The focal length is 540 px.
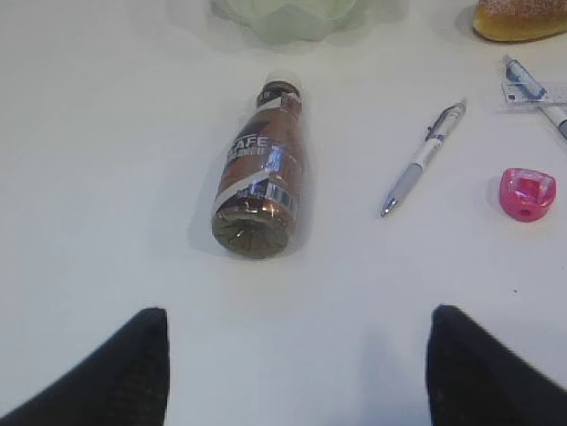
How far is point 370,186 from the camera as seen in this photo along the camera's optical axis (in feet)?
1.406

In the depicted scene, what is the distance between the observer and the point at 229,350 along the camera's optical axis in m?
0.354

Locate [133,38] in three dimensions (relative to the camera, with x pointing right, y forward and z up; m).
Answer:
(-0.152, 0.551, 0.177)

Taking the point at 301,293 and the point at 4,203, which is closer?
the point at 301,293

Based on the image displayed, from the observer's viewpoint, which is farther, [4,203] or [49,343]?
[4,203]

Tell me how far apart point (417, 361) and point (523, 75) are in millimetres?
295

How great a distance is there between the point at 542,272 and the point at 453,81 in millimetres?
203

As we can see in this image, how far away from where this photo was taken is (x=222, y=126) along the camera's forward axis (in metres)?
0.473

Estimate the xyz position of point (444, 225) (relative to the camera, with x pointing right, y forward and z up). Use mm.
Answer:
(120, 405, -9)

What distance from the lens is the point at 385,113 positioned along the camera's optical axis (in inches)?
18.73

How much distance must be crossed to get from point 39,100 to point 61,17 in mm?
128

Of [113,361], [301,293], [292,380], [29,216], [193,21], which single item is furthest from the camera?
[193,21]

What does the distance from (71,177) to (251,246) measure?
6.72 inches

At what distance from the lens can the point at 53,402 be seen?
82 millimetres

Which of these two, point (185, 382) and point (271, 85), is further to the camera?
point (271, 85)

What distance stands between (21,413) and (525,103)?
481 millimetres

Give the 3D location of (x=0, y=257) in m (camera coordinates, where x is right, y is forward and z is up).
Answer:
(-0.206, 0.403, -0.032)

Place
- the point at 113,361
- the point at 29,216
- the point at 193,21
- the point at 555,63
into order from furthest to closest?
the point at 193,21
the point at 555,63
the point at 29,216
the point at 113,361

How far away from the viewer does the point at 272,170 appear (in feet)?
1.207

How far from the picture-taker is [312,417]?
328 mm

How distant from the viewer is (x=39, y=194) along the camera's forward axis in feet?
1.430

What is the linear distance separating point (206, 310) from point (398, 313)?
0.424 ft

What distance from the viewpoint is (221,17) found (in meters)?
0.567
